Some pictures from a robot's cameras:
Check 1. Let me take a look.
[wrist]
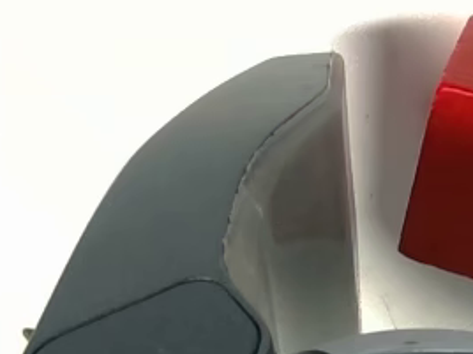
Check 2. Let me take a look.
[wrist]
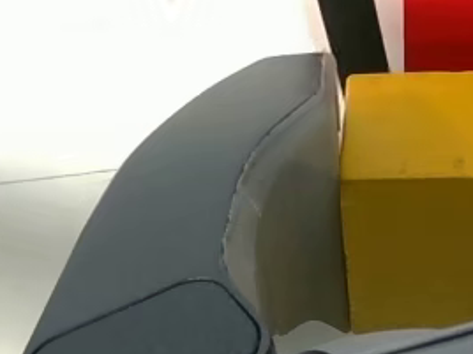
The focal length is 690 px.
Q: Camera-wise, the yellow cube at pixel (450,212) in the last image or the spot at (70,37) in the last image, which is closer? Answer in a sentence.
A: Pretty sure it's the yellow cube at pixel (450,212) in the last image.
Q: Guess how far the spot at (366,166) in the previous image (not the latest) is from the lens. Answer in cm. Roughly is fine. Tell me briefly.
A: Depth: 18 cm.
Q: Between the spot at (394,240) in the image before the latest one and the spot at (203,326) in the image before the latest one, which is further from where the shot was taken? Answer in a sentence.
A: The spot at (394,240) in the image before the latest one is further.
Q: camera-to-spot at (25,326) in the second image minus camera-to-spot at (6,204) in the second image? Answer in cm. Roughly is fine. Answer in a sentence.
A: The spot at (25,326) in the second image is 5 cm farther back.
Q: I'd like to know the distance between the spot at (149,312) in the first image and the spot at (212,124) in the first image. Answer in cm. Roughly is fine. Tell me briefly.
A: Roughly 3 cm.
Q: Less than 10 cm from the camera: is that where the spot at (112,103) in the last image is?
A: no
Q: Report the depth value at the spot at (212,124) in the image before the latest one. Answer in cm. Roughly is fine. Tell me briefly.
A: About 10 cm from the camera.
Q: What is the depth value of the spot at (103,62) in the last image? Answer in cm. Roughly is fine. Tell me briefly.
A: About 25 cm from the camera.
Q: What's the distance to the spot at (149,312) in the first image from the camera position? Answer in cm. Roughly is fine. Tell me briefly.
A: It's 8 cm away.
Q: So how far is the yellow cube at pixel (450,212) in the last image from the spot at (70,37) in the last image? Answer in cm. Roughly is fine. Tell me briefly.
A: About 18 cm, straight-line.
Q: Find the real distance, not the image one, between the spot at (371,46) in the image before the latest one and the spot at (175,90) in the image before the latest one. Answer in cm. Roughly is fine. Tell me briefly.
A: Around 6 cm.
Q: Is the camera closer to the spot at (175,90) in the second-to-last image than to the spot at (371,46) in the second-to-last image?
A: no
